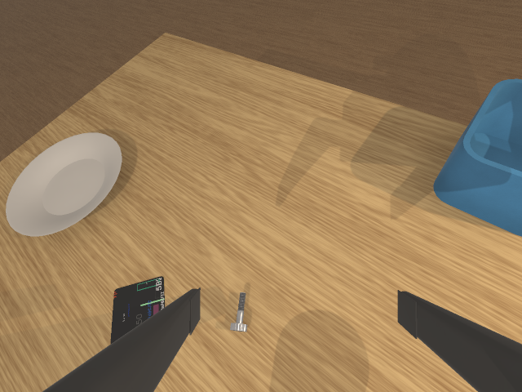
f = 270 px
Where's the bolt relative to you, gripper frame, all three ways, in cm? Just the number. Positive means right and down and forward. [-4.0, 4.2, 8.6]
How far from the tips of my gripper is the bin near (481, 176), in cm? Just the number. 18.3
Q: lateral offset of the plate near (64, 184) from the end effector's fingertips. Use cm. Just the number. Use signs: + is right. -29.2
